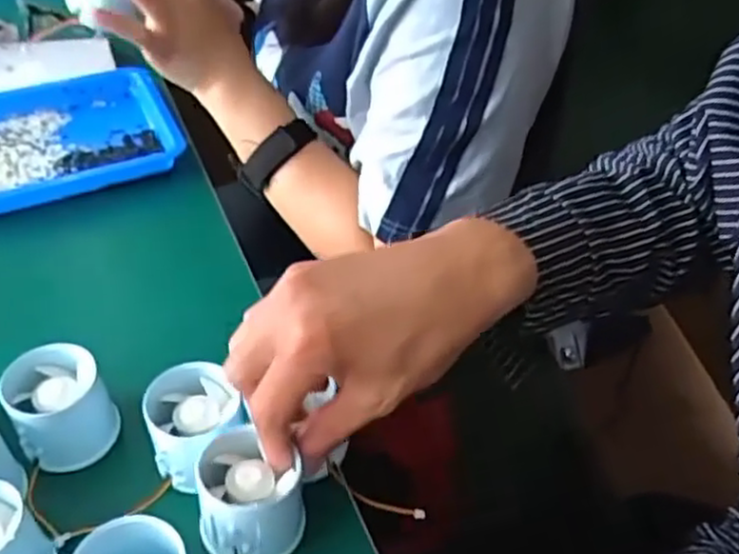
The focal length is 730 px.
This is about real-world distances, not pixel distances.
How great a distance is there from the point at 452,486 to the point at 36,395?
1.171ft

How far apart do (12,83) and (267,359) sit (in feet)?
1.77

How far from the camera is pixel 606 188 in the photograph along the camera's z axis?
0.42m

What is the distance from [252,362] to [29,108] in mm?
474

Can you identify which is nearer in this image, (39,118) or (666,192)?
(666,192)

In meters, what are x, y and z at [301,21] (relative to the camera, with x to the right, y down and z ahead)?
(-0.053, -0.201, 0.576)

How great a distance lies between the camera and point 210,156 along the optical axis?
911mm

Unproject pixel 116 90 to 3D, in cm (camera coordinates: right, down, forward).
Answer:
(-25.0, -18.4, 72.0)

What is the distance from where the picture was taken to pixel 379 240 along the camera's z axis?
541 millimetres

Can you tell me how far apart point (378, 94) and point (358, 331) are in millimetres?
255

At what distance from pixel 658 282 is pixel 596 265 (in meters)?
0.07

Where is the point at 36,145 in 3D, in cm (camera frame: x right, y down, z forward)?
(-30.1, -11.9, 65.6)

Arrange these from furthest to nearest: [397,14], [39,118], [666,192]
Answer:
[39,118] → [397,14] → [666,192]

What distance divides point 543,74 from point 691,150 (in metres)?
0.14

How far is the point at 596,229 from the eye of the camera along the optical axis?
0.40m

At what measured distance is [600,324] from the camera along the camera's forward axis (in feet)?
1.43

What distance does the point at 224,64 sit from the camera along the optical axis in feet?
1.87

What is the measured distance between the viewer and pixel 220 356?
0.77 m

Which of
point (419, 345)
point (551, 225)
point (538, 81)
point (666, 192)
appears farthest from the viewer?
point (538, 81)

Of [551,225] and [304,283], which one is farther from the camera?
[551,225]

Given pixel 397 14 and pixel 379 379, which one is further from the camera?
pixel 397 14

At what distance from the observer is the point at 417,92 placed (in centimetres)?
50.0

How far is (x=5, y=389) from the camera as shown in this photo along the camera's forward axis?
40.8 centimetres
